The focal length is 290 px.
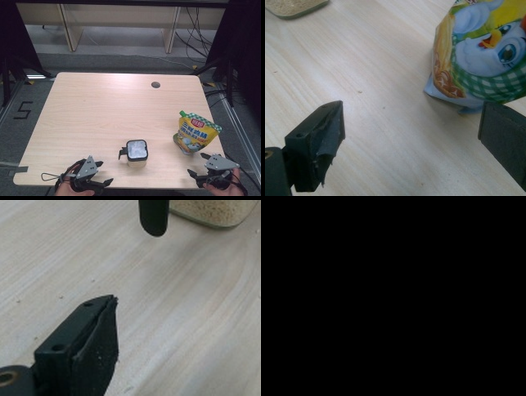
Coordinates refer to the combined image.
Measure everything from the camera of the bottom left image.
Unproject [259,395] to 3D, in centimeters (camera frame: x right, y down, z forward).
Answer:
(5.7, 4.4, 12.1)

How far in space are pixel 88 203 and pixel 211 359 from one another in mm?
131

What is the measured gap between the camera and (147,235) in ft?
0.59

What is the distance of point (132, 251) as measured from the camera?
174 millimetres

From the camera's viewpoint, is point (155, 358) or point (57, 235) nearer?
point (155, 358)

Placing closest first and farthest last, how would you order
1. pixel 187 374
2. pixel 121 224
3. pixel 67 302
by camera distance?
pixel 187 374
pixel 67 302
pixel 121 224

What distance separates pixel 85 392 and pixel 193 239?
0.12 metres

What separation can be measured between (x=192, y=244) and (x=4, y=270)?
107 millimetres

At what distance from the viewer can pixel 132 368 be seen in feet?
0.45

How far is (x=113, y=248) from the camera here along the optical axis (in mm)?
176

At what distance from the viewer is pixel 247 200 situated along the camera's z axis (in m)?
0.16

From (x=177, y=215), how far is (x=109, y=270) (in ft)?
0.19

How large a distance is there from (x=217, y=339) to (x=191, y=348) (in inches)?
0.56

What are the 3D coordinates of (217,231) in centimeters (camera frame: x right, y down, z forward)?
(5.5, -4.2, 17.4)

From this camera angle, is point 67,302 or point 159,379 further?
point 67,302

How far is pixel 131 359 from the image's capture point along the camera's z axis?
0.14m

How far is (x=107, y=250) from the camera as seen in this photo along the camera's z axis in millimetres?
176

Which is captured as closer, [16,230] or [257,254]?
[257,254]

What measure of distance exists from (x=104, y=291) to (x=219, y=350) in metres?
0.07

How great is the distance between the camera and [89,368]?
78 mm

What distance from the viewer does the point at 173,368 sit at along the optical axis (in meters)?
0.13

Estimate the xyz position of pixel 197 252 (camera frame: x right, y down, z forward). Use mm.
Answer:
(40, -27, 167)

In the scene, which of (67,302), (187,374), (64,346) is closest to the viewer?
(64,346)
